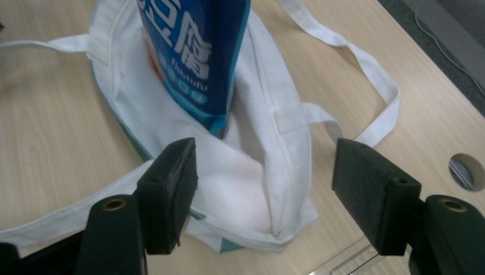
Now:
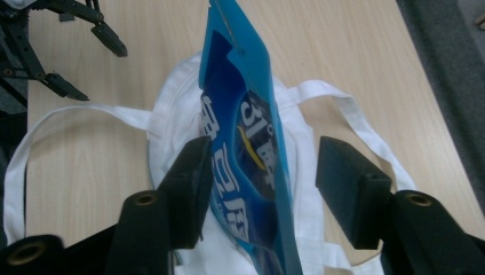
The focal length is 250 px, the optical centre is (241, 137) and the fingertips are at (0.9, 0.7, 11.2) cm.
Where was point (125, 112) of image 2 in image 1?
[58, 42]
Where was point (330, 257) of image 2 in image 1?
[311, 113]
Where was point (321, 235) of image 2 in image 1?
[297, 99]
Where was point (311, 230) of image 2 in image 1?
[286, 99]
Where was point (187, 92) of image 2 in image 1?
[125, 18]
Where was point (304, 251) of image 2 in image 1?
[285, 120]
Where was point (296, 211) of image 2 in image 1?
[264, 84]
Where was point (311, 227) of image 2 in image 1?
[285, 96]
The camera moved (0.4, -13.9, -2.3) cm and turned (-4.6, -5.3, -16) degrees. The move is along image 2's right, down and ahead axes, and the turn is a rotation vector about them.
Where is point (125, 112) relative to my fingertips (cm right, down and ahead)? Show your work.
In image 1: (58, 42)
Lens distortion: small
With the camera's turn undone = (58, 42) rotated by (4.6, 5.3, 16) degrees = (119, -19)
Parallax in y = -19 − 112 = -131 px
Pixels from centre = -19 − 137 = -156 px
Depth = (focal length × move down − pixels from centre × move ahead) / parallax = (250 × (-13.9) − (-156) × (-2.3)) / (-131) = (-3475 − 358.8) / (-131) = -3833.8 / (-131) = 29.3 cm
Right of the camera ≈ -13.8 cm
Down from the camera ≈ -2.9 cm
Offset = (right, down, depth) − fingertips = (-13.8, -2.9, 29.3) − (0.9, 0.7, 11.2) = (-14.7, -3.6, 18.1) cm
Is that point where the fingertips would close? no
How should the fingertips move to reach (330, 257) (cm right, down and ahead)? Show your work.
In image 1: (311, 113)
Lens distortion: small
With the camera's turn undone = (311, 113) rotated by (4.6, 5.3, 16) degrees = (344, 116)
Parallax in y = 116 − 257 = -141 px
Pixels from centre = 116 − 137 = -21 px
Depth = (focal length × move down − pixels from centre × move ahead) / parallax = (250 × (-13.9) − (-21) × (-2.3)) / (-141) = (-3475 − 48.3) / (-141) = -3523.3 / (-141) = 25.0 cm
Right of the camera = (x − centre x) × depth / focal length = (330 − 241) × 25.0 / 250 = 8.9 cm
Down from the camera = (y − centre y) × depth / focal length = (257 − 137) × 25.0 / 250 = 12.0 cm
Offset = (right, down, depth) − fingertips = (8.9, 12.0, 25.0) − (0.9, 0.7, 11.2) = (8.0, 11.3, 13.8) cm
Is that point where the fingertips would close? no
